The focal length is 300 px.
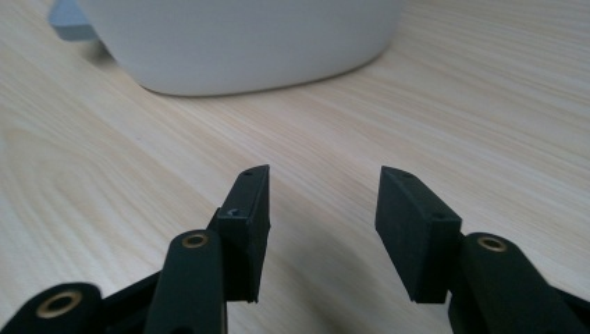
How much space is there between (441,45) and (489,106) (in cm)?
5.6

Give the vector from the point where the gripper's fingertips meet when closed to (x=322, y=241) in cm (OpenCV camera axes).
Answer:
(0.2, 2.4, 1.1)

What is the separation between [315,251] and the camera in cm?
12.1

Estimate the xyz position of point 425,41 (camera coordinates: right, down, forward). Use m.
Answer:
(0.085, -0.082, 0.195)

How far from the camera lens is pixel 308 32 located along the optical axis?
151mm

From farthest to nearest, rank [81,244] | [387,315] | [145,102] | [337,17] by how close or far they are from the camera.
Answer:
1. [145,102]
2. [337,17]
3. [81,244]
4. [387,315]

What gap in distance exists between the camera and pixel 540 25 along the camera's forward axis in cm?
19.9

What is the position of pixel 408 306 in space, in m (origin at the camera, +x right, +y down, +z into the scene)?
(0.041, 0.050, 0.108)

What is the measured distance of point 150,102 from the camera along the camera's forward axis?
0.17 meters

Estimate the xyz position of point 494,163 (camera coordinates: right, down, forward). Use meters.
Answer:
(0.093, -0.002, 0.140)

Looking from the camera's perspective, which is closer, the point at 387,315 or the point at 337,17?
the point at 387,315

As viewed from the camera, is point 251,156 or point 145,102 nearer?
point 251,156

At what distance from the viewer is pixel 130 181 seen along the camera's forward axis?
144 mm

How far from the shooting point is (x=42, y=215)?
137 millimetres

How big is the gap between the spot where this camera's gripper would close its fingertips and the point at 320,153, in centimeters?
3.8

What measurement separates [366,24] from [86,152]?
161mm

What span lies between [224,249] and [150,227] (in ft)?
0.25

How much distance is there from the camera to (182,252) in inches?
2.48

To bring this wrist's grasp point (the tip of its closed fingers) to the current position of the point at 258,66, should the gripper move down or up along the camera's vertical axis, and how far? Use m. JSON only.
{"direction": "up", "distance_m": 0.060}

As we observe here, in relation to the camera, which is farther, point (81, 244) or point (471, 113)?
point (471, 113)

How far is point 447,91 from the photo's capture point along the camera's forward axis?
6.63 inches

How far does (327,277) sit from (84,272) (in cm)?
9.7

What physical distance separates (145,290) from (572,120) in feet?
0.66

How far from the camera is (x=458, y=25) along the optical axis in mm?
203

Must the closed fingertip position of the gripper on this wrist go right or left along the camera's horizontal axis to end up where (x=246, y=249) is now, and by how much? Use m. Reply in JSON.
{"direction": "left", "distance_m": 0.020}

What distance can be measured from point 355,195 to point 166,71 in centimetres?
11.7

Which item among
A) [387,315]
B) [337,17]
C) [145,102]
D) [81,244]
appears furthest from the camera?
[145,102]
